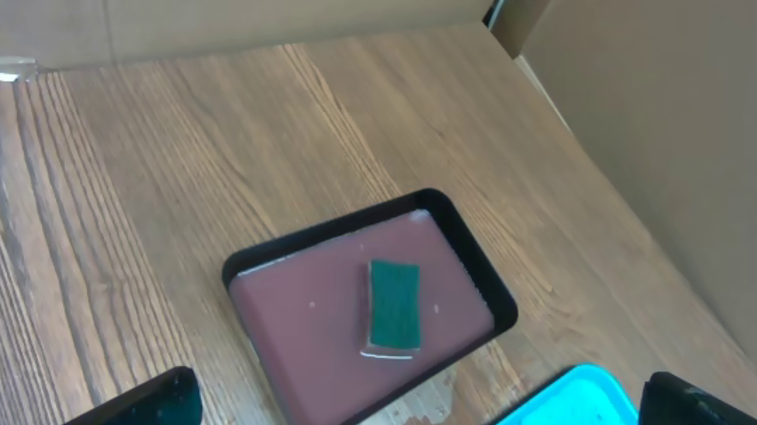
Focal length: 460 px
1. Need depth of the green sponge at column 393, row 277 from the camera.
18.8in
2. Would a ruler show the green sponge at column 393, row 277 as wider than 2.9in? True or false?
False
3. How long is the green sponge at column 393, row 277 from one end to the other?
3.5in
